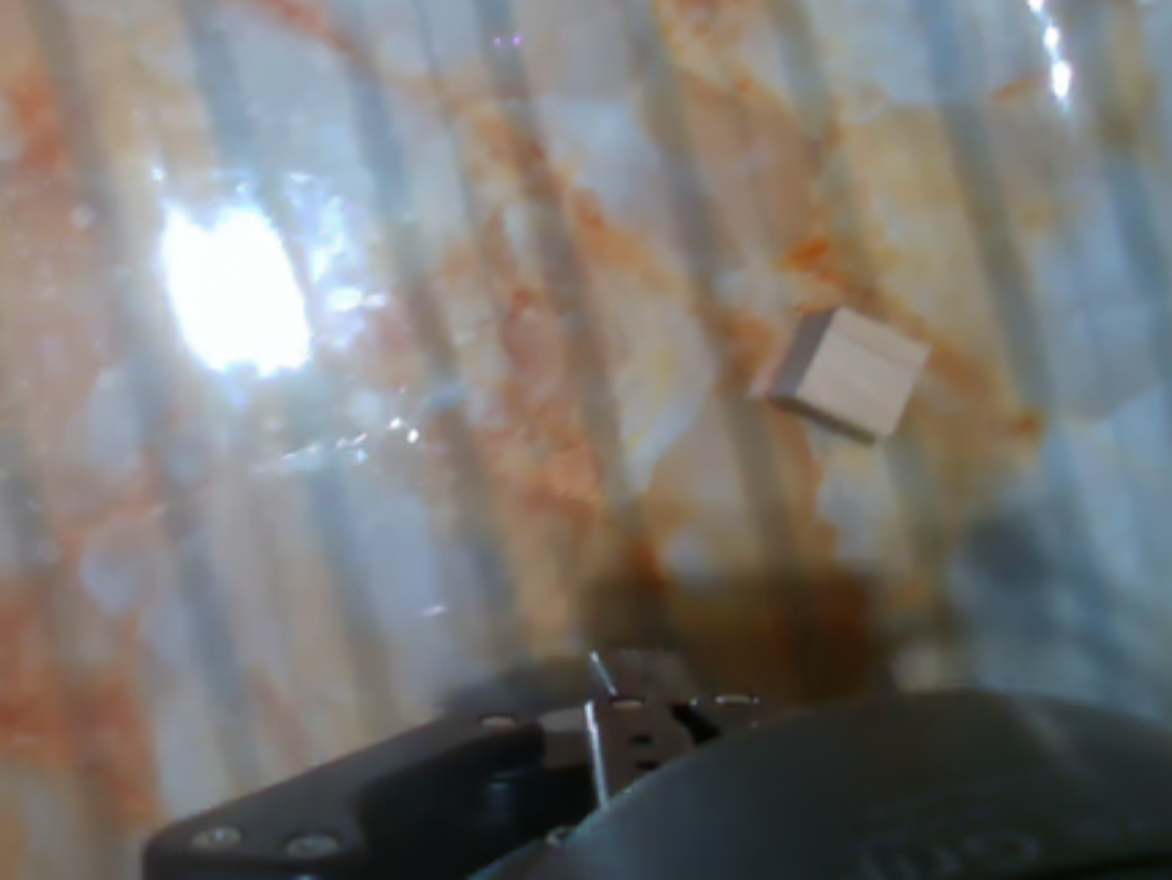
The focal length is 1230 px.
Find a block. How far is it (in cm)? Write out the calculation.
Position in the image: (853, 364)
Endpoints: (793, 347), (904, 398)
Size in the image = √((904 − 793)² + (398 − 347)²) = 122 px
Actual size ≈ 3.6 cm
Distance = focal length × actual size ÷ size in the image = 1230 × 3.6 ÷ 122 = 36.3 cm
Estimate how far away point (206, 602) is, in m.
0.389
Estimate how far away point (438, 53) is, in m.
0.393
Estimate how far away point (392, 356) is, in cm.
39.1
